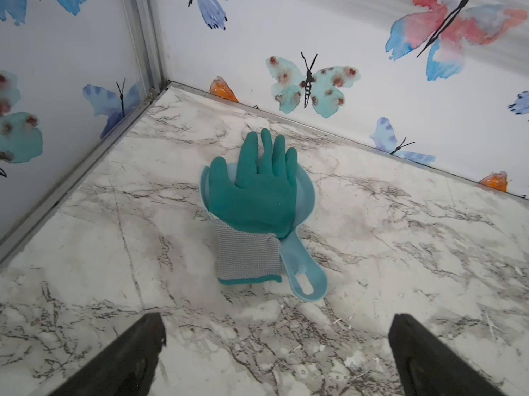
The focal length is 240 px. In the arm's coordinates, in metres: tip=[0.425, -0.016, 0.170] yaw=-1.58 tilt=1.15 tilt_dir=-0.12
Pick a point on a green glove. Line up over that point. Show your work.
Green glove: at (256, 193)
Where the gripper would land: (235, 359)
Error right in the picture ≈ 0.008 m
Error up in the picture ≈ 0.160 m
Picture right, in the arm's axes = (cos(yaw), sin(yaw)) = (cos(-1.58), sin(-1.58)) = (-0.009, -1.000)
Picture up, in the arm's axes = (-sin(yaw), cos(yaw)) = (1.000, -0.009)
Move = error right × picture right + error up × picture up = 0.008 × (-0.009, -1.000) + 0.160 × (1.000, -0.009) = (0.160, -0.009) m
New position = tip + move = (0.425, -0.016) + (0.160, -0.009) = (0.585, -0.025) m
Distance to move = √(0.160² + (-0.009)²) = 0.160 m
Lined up before the move (within 0.02 m)? 0.160 ≥ 0.02, so no
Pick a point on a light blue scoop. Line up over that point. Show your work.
Light blue scoop: at (304, 277)
Where the gripper would land: (235, 359)
Error right in the picture ≈ 0.063 m
Error up in the picture ≈ 0.067 m
Picture right, in the arm's axes = (cos(yaw), sin(yaw)) = (cos(-1.58), sin(-1.58)) = (-0.009, -1.000)
Picture up, in the arm's axes = (-sin(yaw), cos(yaw)) = (1.000, -0.009)
Move = error right × picture right + error up × picture up = 0.063 × (-0.009, -1.000) + 0.067 × (1.000, -0.009) = (0.066, -0.064) m
New position = tip + move = (0.425, -0.016) + (0.066, -0.064) = (0.491, -0.080) m
Distance to move = √(0.066² + (-0.064)²) = 0.092 m
Lined up before the move (within 0.02 m)? 0.092 ≥ 0.02, so no
